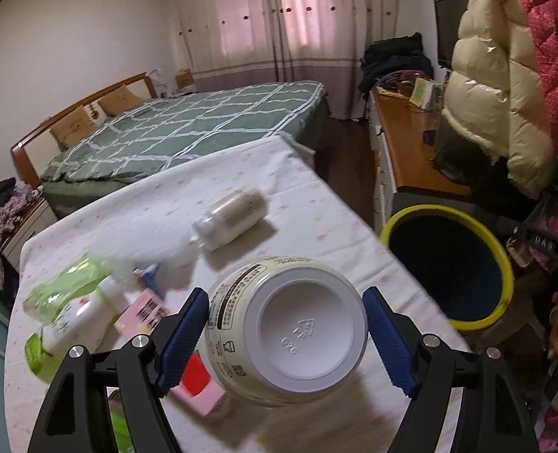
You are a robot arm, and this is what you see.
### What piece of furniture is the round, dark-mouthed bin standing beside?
It is next to the white table.

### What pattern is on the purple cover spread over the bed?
The bed cover is green, with a pale lattice pattern.

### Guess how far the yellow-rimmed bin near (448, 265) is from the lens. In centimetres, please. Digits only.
38.6

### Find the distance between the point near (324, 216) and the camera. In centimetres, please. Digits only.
30.6

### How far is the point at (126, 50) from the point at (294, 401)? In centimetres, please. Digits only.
345.0

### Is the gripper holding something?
Yes, a white cylindrical container.

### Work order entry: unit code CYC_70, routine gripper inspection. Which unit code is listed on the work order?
CYC_70

